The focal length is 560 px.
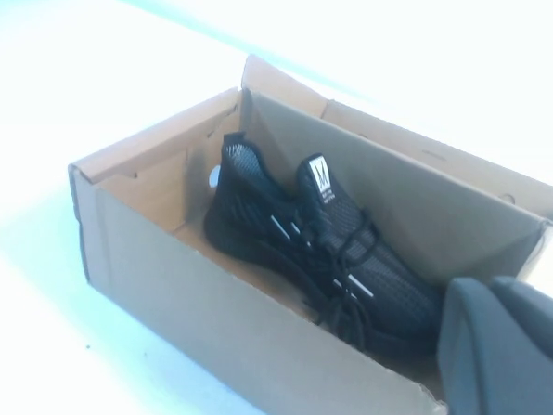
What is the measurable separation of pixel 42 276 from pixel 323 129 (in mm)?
292

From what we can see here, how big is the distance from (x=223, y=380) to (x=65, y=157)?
36.2cm

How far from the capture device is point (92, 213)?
434 millimetres

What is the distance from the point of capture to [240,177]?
0.509 meters

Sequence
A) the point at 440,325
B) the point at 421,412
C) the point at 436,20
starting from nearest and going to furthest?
the point at 421,412 → the point at 440,325 → the point at 436,20

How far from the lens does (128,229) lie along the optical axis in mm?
411

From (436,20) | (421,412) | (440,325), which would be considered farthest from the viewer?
(436,20)

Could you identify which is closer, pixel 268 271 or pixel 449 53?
pixel 268 271

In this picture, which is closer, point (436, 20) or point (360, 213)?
point (360, 213)

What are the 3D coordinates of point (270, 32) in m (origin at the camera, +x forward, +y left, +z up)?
(0.924, 0.010, 0.287)

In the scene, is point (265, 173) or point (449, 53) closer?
point (265, 173)

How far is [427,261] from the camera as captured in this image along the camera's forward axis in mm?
520

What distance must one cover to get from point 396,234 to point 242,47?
0.563m

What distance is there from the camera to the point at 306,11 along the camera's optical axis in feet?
2.823

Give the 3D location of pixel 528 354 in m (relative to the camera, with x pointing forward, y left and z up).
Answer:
(0.088, -0.039, -0.023)

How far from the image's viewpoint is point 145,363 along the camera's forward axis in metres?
0.445

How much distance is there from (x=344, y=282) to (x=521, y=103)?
0.427 meters

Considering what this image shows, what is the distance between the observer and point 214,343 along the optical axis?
1.359 feet

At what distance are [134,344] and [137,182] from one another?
0.457 feet

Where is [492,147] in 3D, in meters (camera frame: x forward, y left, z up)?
(0.786, -0.299, 0.084)

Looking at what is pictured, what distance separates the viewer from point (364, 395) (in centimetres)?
33.2

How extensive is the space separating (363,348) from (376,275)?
2.39 inches

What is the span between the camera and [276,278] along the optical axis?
52.8 cm
